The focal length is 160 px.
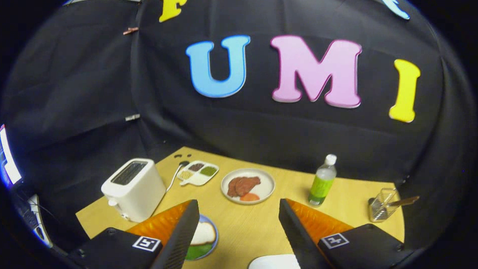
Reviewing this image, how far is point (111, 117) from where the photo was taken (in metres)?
0.812

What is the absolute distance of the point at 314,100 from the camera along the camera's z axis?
57.1 centimetres

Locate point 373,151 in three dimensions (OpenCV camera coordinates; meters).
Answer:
(0.573, 0.080, 0.525)

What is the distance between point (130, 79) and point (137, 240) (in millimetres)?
1194

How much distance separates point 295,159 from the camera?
69.9cm

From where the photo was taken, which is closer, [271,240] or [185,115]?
[271,240]

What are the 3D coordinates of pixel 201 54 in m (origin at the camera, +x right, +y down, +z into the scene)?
(-0.177, -0.438, 0.685)

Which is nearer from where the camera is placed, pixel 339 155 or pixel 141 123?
pixel 339 155

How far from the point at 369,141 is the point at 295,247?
0.664 meters

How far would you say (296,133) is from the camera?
25.79 inches

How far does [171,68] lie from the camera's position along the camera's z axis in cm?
79.3

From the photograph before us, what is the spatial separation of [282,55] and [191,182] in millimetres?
666

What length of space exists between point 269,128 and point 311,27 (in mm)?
521

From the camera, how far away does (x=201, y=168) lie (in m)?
0.700

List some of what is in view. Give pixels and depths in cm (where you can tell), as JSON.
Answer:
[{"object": "white toaster", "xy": [133, 190], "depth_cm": 36.7}, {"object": "round plate", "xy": [248, 186], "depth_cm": 56.4}, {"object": "blue-rimmed plate", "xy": [204, 240], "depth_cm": 34.2}, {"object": "clear bottle", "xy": [322, 180]}, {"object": "small divided tray", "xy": [198, 172], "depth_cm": 66.6}, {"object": "clear container", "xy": [381, 205]}]

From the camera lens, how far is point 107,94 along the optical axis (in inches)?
29.85

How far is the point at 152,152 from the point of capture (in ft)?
3.508

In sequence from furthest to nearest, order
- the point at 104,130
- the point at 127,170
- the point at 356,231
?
the point at 104,130 → the point at 127,170 → the point at 356,231
